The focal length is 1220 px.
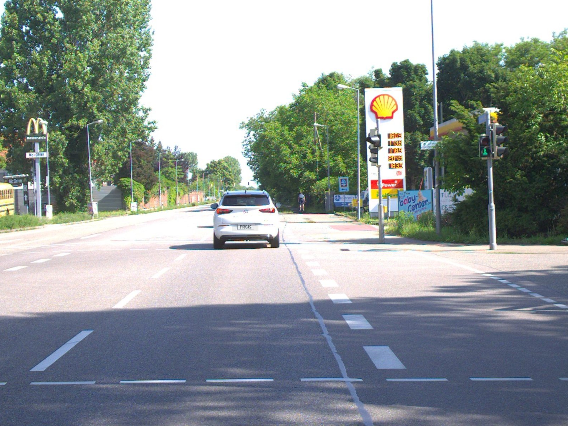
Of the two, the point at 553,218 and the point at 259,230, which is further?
the point at 553,218

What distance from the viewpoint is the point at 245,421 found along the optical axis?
8.21m

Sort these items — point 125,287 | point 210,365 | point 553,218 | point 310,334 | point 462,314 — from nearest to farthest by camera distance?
1. point 210,365
2. point 310,334
3. point 462,314
4. point 125,287
5. point 553,218

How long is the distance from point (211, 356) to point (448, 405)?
3157mm

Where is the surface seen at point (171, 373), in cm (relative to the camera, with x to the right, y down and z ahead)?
(-96, 137, 1044)

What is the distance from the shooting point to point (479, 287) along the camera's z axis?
18879mm

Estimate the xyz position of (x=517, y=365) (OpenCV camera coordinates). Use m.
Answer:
(2.11, 1.37, 11.00)

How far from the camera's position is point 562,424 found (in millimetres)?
8334

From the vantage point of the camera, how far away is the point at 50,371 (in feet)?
34.9

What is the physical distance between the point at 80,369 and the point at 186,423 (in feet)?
9.42

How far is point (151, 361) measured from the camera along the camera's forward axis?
36.8 ft

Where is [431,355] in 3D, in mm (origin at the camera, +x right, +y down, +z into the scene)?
(1406, 1352, 11609)

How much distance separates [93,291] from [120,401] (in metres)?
10.5

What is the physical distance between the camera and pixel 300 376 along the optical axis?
10.2 m

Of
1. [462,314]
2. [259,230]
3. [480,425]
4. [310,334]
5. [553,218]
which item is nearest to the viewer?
[480,425]

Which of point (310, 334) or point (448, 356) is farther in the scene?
point (310, 334)

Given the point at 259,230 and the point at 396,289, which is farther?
the point at 259,230

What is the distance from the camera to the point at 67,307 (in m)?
16.8

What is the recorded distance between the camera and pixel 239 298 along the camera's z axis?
17.8 m

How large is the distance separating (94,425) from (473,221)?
30291 mm

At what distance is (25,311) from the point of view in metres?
16.3

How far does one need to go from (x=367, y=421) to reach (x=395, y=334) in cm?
506

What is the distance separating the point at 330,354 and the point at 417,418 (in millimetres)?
3296
